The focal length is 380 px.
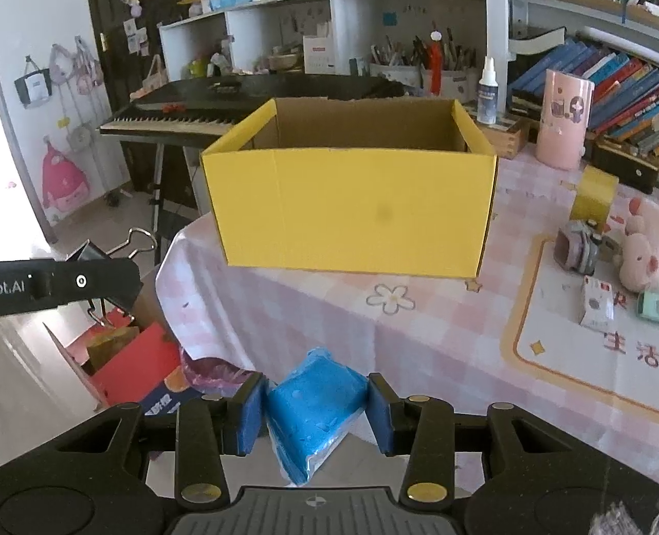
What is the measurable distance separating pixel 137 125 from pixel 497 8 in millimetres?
946

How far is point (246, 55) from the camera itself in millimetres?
1087

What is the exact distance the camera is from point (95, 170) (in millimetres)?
2148

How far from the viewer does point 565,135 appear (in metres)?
0.51

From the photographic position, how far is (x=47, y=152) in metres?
1.83

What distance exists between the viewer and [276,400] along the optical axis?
0.401 feet

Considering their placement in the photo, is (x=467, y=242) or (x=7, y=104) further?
(x=7, y=104)

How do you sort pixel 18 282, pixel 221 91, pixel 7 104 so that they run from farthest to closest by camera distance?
pixel 7 104 → pixel 221 91 → pixel 18 282

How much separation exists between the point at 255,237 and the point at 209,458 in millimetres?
286

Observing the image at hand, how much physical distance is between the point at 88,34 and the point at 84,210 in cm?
119.4

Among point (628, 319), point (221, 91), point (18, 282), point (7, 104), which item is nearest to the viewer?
point (18, 282)

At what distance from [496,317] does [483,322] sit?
0.047 ft

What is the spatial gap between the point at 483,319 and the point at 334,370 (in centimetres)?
20.1

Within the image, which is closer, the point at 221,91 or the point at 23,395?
the point at 221,91

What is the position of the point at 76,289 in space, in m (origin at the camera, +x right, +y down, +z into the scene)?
(-0.095, 0.007, 0.122)

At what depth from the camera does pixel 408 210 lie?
299 millimetres

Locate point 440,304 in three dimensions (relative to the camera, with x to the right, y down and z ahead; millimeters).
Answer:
(91, 30, 307)

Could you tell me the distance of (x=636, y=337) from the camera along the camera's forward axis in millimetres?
256

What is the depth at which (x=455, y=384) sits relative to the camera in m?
0.27

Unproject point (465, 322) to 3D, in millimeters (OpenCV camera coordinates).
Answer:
(108, 43, 289)

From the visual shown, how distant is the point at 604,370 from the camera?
0.768 ft

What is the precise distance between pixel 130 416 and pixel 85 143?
260.7cm

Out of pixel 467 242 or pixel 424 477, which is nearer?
pixel 424 477
